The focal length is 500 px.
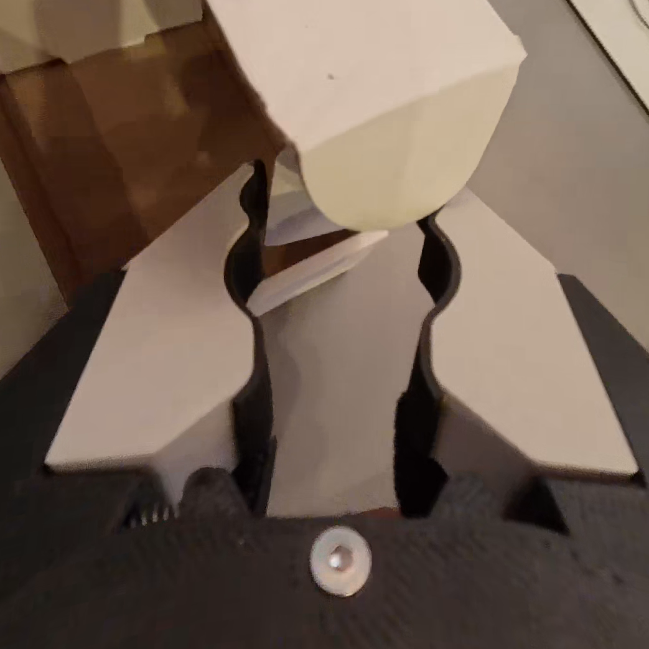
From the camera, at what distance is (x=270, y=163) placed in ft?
0.751

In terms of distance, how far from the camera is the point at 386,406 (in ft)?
0.743

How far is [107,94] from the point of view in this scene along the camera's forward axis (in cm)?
21.8

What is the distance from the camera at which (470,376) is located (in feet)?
0.249

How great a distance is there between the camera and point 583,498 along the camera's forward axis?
64mm

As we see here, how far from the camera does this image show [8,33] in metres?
0.189

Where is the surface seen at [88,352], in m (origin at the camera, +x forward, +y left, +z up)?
(0.080, 0.036, -0.003)

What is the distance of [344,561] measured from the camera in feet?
0.195

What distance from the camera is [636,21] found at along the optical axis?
294 mm

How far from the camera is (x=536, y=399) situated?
7.3 cm

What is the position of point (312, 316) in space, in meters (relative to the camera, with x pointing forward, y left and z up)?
(0.225, 0.005, 0.007)

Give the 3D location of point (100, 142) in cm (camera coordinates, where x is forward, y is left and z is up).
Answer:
(21.4, 10.0, 8.4)
